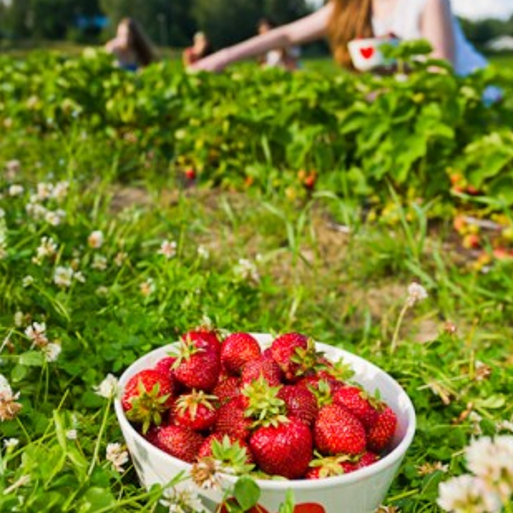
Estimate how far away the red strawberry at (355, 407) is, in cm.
34.6
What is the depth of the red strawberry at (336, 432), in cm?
32.6
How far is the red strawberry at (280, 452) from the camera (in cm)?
31.6
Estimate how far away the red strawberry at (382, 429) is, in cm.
34.4
